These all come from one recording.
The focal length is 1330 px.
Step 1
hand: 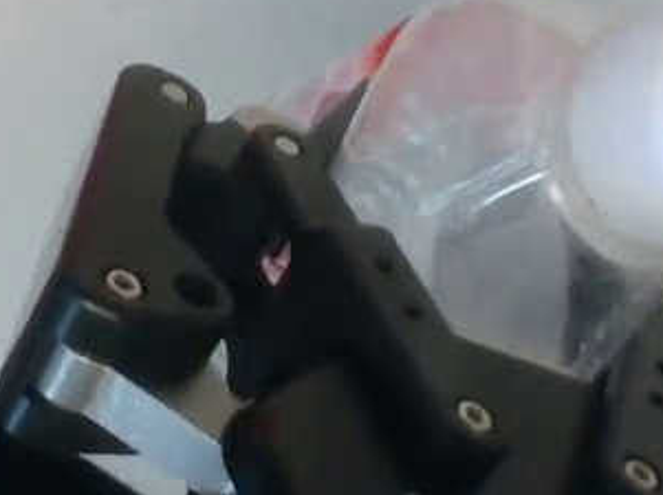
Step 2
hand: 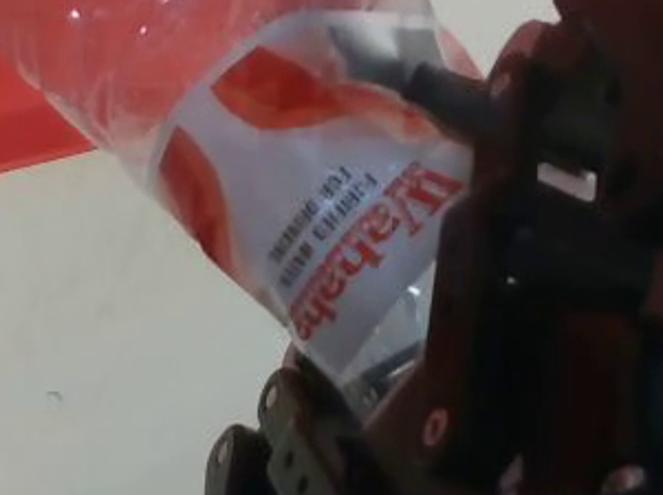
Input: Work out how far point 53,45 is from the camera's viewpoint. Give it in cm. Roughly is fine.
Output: 23 centimeters
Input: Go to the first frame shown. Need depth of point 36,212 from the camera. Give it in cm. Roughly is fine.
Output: 62 centimeters
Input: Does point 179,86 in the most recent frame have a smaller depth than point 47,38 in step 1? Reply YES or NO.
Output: YES
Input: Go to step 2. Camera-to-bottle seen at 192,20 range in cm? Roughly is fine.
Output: 21 centimeters
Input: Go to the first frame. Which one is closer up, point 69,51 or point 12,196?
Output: Point 69,51
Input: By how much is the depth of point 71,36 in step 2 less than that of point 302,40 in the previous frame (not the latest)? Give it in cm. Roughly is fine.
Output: 29 centimeters
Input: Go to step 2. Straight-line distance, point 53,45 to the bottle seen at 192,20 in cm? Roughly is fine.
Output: 3 centimeters
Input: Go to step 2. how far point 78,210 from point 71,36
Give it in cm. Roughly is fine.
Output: 23 centimeters
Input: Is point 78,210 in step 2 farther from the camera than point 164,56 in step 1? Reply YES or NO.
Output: NO
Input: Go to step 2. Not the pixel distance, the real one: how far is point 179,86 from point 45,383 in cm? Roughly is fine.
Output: 33 centimeters
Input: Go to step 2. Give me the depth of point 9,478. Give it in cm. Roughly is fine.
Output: 55 centimeters
